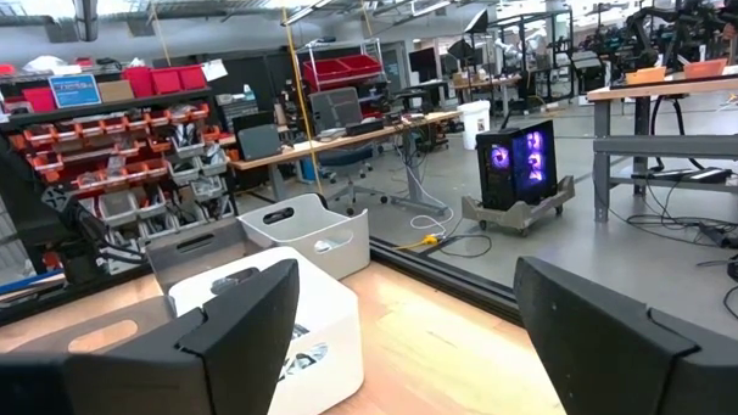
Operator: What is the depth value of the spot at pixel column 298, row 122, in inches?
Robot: 106.7 inches from the camera.
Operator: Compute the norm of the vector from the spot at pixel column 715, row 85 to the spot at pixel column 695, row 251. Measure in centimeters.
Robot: About 90.2 centimeters, straight-line.
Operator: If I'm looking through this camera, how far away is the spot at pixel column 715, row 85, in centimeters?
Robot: Maybe 128.4 centimeters.
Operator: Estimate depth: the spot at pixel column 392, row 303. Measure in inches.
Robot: About 18.1 inches.
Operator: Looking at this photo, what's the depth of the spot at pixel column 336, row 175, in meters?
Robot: Somewhere near 3.806 meters.
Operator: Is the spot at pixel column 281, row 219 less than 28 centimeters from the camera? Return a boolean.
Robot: false
